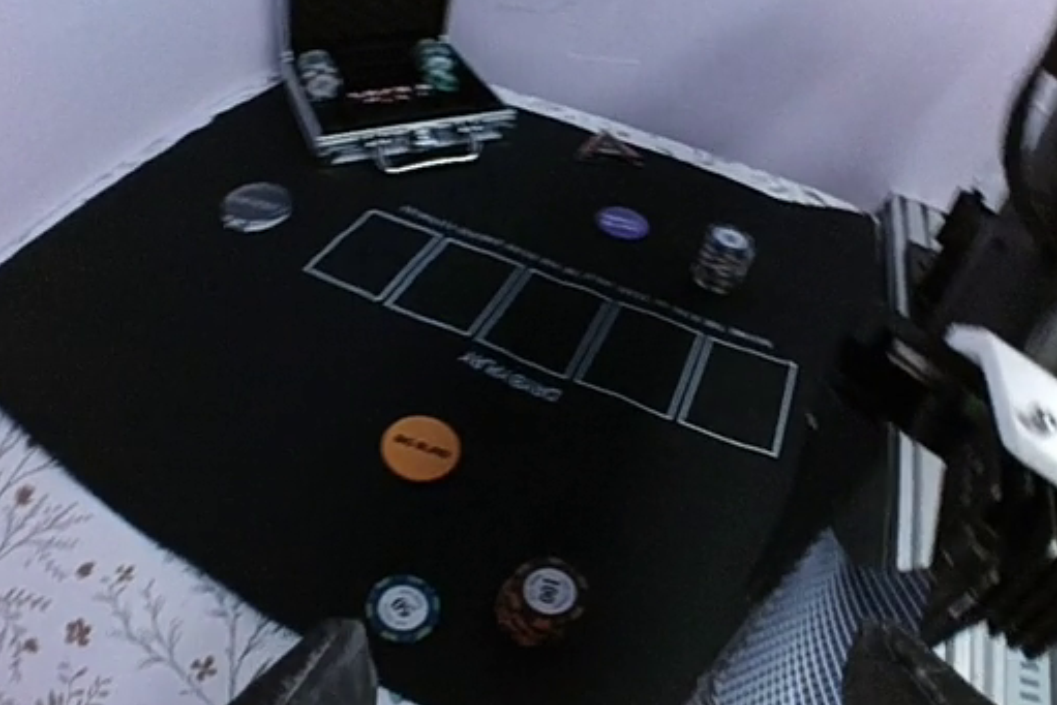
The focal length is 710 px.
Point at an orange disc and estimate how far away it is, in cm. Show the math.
Location: (418, 447)
Opposite edges: (381, 448), (460, 448)
Size in pixels = 460 − 381 = 79 px
Actual size ≈ 4.9 cm
Distance = focal length × actual size / size in pixels = 710 × 4.9 / 79 = 44.0 cm
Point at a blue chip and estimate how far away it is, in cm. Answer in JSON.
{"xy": [400, 604], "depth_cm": 33.9}
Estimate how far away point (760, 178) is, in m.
0.76
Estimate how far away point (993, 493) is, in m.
0.11
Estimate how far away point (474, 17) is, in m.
0.84
